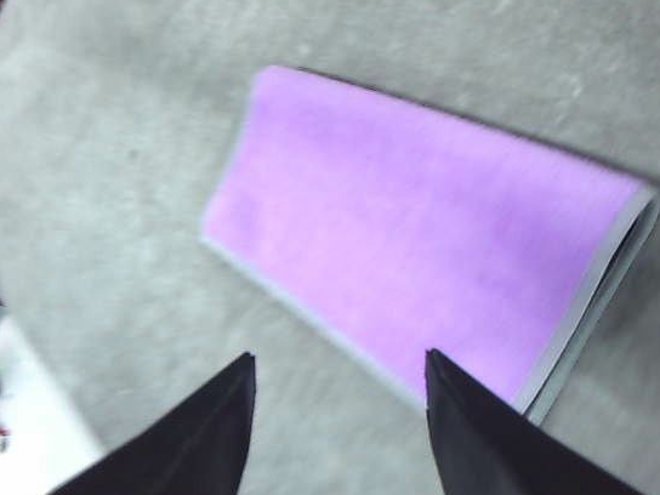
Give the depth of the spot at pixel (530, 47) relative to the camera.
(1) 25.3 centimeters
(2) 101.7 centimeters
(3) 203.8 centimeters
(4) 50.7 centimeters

(1) 25.3 centimeters

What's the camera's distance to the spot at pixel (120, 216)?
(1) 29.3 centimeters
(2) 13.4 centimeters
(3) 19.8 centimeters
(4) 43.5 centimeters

(4) 43.5 centimeters

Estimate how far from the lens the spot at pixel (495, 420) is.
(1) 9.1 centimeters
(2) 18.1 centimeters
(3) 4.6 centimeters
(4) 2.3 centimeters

(1) 9.1 centimeters

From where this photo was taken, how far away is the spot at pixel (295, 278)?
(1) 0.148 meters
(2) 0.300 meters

(2) 0.300 meters

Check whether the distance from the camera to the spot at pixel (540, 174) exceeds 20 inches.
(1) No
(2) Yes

(1) No

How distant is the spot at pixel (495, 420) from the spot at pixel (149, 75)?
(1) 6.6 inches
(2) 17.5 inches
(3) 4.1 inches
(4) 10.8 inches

(2) 17.5 inches

